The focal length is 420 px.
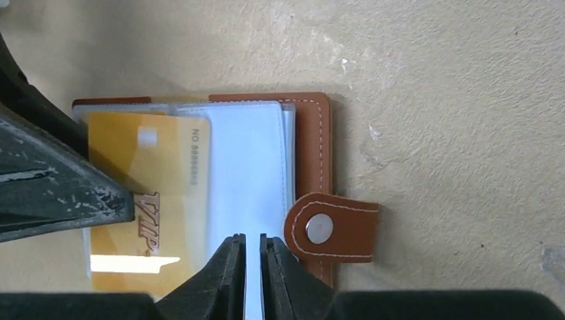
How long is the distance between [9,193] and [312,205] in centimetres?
11.5

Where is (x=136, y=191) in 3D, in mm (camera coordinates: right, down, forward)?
(-65, 14, 181)

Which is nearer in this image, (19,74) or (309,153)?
(309,153)

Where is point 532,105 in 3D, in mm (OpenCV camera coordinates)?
(73, -16, 125)

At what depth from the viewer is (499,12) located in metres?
0.126

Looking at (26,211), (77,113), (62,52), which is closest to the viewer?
(26,211)

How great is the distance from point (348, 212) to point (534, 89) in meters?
0.067

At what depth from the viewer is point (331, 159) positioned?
157 mm

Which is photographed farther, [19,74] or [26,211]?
[19,74]

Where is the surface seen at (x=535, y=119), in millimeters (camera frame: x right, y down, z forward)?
(74, -12, 125)

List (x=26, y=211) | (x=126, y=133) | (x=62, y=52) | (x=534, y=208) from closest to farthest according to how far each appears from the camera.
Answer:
(x=534, y=208)
(x=26, y=211)
(x=126, y=133)
(x=62, y=52)

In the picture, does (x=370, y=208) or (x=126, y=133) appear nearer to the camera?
(x=370, y=208)

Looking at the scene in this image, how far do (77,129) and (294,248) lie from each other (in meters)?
0.115

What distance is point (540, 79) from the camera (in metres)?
0.123

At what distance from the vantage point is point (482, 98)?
131mm

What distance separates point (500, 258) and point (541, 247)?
0.039ft

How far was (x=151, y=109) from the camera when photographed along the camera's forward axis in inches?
7.33

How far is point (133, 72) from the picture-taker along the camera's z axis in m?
0.211

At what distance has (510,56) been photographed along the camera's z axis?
126 mm

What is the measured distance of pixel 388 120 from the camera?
14.7 cm

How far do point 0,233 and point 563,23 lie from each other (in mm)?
198

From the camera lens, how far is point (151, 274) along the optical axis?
0.605ft

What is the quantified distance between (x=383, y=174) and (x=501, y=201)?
3.8cm
